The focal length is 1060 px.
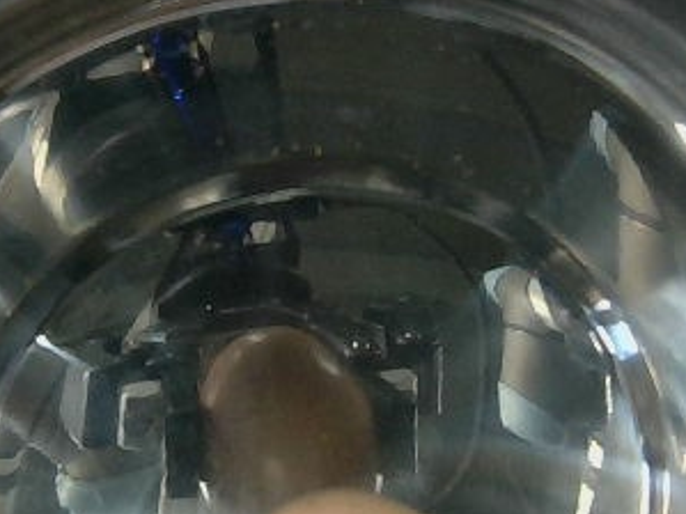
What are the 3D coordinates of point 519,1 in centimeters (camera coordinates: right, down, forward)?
(2.6, -3.8, 16.0)

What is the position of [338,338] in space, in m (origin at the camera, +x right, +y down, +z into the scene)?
(-0.001, 0.015, 0.200)

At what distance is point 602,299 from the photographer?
0.202m

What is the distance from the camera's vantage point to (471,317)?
0.670ft

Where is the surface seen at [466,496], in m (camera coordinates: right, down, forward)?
(0.024, 0.047, 0.211)

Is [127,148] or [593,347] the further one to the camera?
[593,347]

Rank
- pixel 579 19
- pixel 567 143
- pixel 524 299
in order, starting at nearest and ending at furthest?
pixel 579 19 < pixel 567 143 < pixel 524 299

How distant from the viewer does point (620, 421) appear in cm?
21.0

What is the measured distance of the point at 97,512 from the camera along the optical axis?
19.7 cm

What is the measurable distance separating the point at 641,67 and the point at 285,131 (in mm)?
59

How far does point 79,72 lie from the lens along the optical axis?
0.157m

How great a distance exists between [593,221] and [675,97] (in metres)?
0.031

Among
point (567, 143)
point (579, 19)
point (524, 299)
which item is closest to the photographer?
point (579, 19)

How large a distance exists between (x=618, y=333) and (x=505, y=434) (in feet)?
0.096

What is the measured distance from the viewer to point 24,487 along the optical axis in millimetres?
194

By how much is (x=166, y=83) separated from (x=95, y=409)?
64 millimetres

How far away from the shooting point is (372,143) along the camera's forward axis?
0.616ft

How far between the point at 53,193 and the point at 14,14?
4.6cm

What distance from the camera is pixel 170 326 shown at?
0.634ft

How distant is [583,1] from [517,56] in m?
0.018

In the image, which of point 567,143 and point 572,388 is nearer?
point 567,143

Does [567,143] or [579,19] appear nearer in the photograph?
[579,19]

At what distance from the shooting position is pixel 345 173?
0.631 ft
